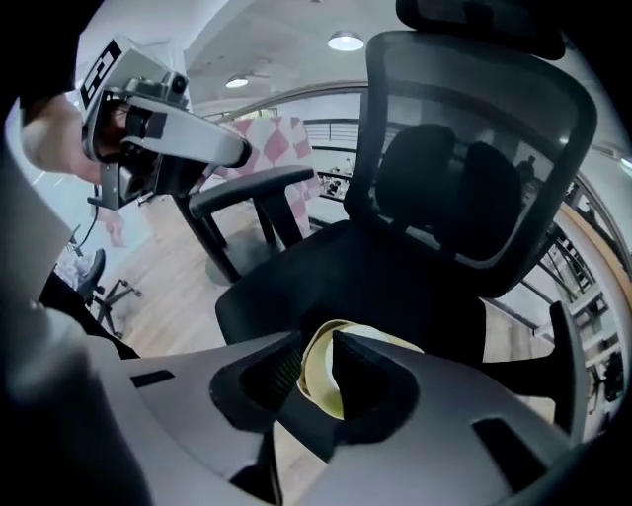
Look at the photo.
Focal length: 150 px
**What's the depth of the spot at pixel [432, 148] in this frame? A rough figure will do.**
0.21m

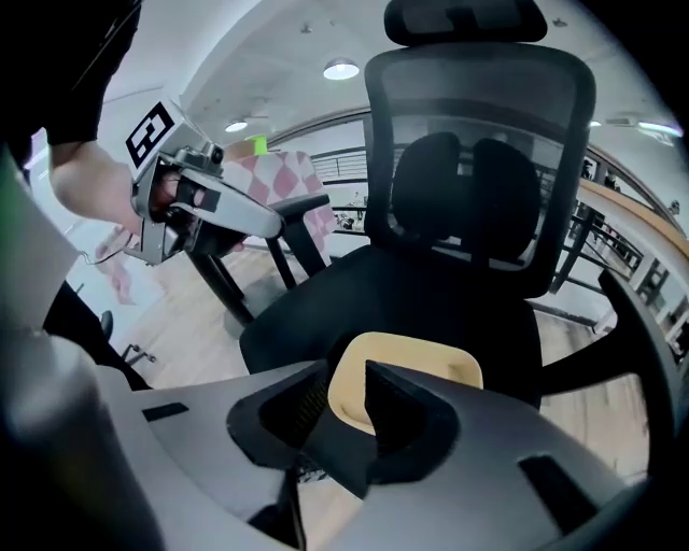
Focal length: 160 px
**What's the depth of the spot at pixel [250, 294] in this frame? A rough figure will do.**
1.04m

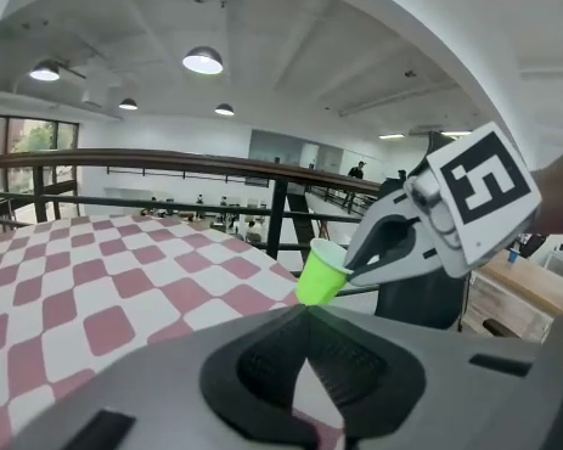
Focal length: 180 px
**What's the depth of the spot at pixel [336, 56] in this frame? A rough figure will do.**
2.53m

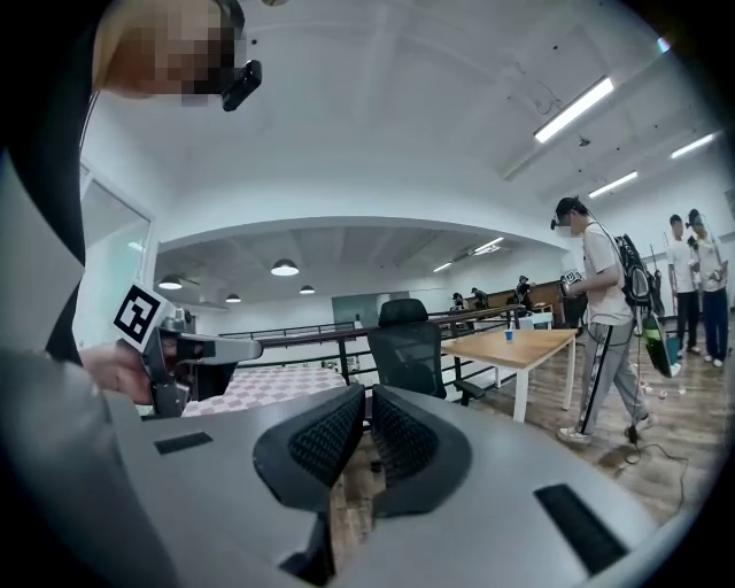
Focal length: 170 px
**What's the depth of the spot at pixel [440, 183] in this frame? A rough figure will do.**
1.61m

